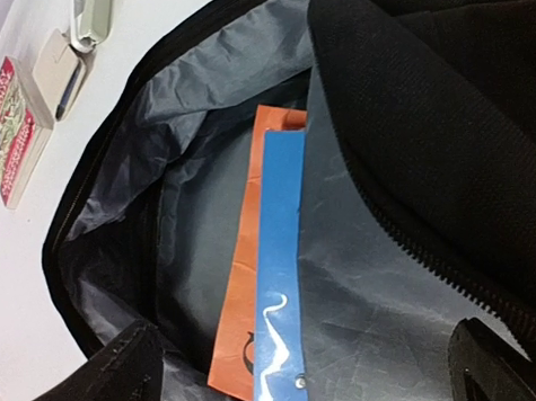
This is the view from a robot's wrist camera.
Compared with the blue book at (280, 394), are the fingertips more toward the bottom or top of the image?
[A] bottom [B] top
B
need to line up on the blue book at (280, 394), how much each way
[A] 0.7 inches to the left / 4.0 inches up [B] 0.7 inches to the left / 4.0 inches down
B
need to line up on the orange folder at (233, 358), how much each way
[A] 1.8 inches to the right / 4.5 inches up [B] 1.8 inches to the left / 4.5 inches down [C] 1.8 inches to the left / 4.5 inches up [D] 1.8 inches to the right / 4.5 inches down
B
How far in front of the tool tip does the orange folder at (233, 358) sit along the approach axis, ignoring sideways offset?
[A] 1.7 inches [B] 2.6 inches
B
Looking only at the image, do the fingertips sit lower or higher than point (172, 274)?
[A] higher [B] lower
B
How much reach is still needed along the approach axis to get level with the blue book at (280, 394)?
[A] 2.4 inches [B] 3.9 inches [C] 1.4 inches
C
